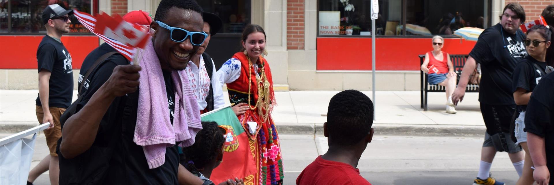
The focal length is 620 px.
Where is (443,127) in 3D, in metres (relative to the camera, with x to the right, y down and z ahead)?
(2.51, 0.53, 9.27)

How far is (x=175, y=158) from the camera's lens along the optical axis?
2.65 metres

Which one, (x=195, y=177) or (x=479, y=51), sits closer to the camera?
(x=195, y=177)

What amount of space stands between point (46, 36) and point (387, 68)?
9069mm

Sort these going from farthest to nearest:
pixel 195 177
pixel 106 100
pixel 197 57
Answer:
pixel 197 57 → pixel 195 177 → pixel 106 100

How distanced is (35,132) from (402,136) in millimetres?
6411

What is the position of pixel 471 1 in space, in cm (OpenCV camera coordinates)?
(430, -201, 1362)

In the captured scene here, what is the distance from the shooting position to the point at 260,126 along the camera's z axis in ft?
16.7

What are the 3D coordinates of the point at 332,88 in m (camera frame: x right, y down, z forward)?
(1.22, -0.09, 13.52)

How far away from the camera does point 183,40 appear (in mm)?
2381

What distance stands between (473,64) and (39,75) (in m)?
4.08

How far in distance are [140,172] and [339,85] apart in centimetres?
1123

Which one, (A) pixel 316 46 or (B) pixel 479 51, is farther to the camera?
(A) pixel 316 46

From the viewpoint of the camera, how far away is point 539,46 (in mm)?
4664

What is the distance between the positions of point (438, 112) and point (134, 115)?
9.07m

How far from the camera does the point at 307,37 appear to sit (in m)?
13.4

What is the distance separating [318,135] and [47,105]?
15.1 feet

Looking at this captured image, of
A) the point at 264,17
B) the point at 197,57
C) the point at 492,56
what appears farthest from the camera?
the point at 264,17

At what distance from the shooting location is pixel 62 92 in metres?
5.72

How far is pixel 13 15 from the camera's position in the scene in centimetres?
1344

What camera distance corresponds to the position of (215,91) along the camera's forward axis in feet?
15.8

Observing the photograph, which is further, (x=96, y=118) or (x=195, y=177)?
(x=195, y=177)

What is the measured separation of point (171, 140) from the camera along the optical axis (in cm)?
243
